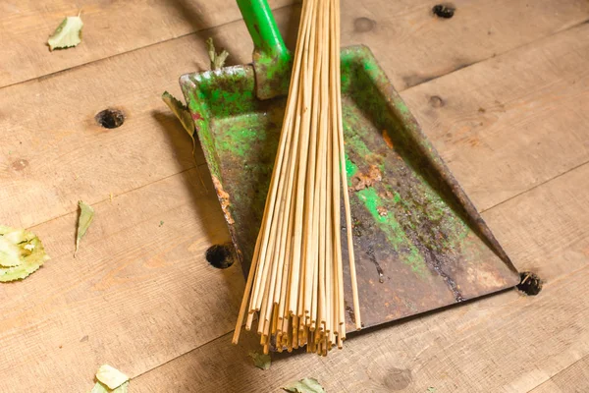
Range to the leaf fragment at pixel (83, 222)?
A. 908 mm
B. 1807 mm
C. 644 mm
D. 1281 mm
A.
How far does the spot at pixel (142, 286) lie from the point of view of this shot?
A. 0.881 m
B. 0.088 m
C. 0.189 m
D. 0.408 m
A.
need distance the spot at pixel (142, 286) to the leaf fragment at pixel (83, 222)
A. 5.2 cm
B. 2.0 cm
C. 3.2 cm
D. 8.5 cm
D.
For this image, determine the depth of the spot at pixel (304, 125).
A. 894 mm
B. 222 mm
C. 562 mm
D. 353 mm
A.
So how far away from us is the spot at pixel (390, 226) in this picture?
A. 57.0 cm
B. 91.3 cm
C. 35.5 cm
B.
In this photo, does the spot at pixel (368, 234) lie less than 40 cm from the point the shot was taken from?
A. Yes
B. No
B.
